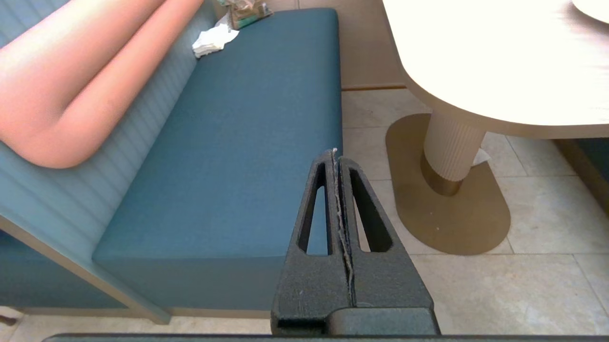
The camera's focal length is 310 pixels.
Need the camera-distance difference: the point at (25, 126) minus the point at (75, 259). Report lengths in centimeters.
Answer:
My estimate is -11.0 cm.
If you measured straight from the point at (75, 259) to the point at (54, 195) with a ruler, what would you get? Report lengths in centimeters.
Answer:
Looks like 12.4 cm.
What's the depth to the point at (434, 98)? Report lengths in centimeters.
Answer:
I'd say 38.0 cm.
